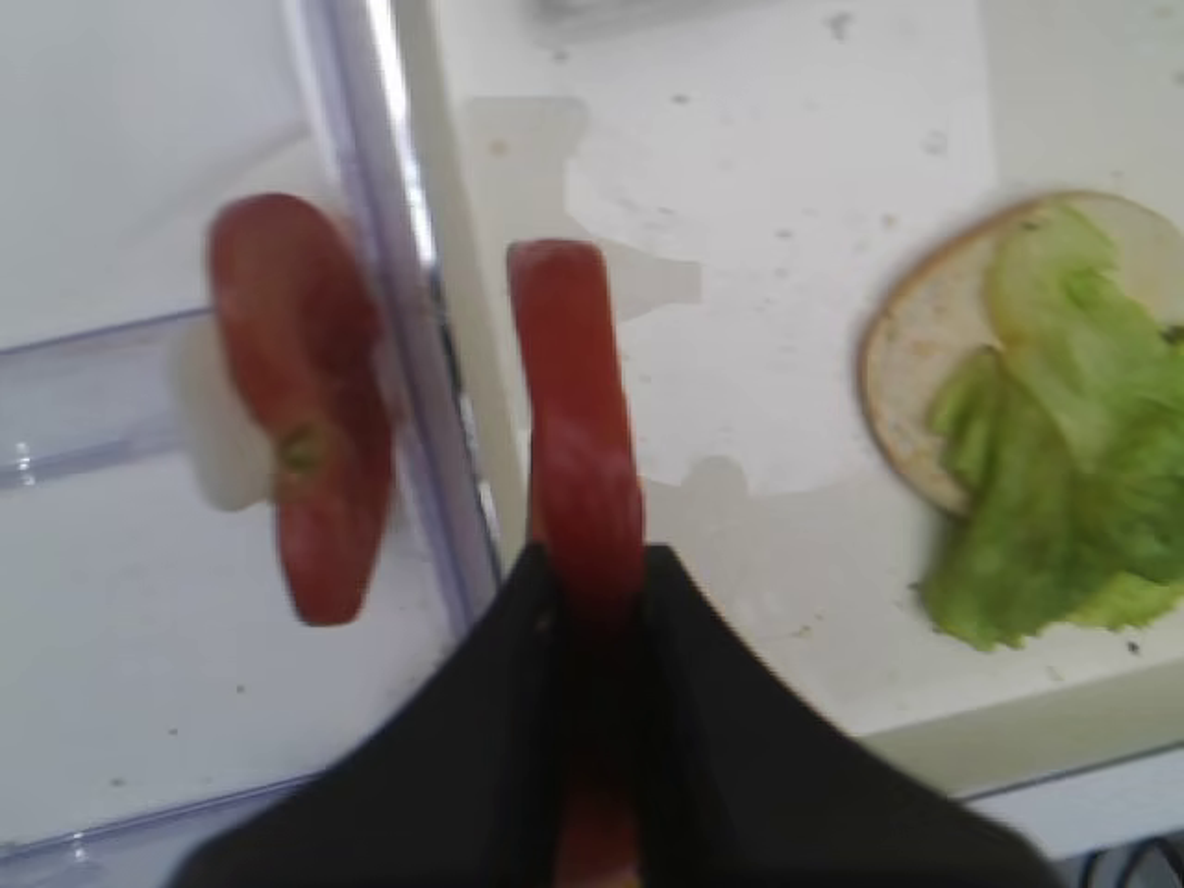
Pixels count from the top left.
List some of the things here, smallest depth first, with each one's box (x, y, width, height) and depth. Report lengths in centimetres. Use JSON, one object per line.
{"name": "green lettuce leaf", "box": [921, 205, 263, 444], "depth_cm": 22.5}
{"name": "white cutting board", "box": [416, 0, 768, 792], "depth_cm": 22.6}
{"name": "round flatbread", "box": [860, 192, 324, 320], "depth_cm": 22.9}
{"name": "white cutting board", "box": [0, 0, 453, 845], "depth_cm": 24.9}
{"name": "clear plastic container", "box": [0, 17, 496, 871], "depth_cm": 25.2}

